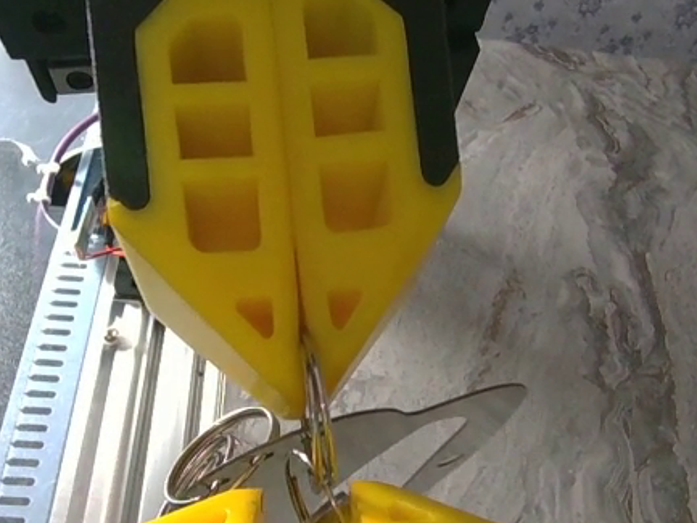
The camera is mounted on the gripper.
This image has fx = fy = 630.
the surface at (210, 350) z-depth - 95mm.
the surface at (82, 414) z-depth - 373mm.
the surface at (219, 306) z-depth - 85mm.
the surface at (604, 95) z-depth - 658mm.
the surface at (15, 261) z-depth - 427mm.
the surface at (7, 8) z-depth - 110mm.
